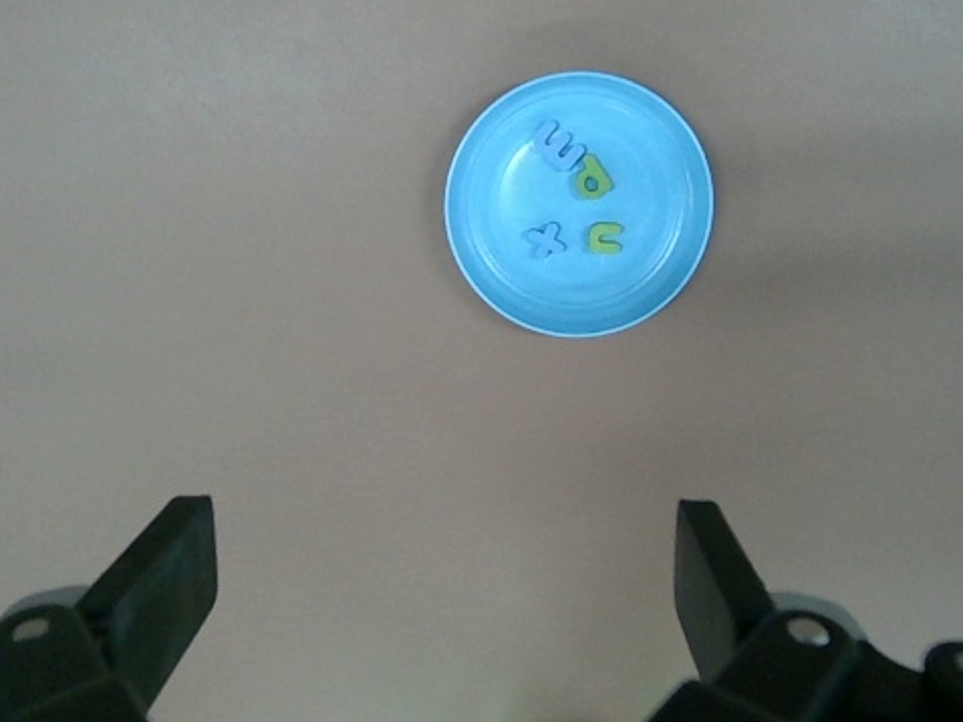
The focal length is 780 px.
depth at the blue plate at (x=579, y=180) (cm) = 60
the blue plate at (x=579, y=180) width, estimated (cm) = 20
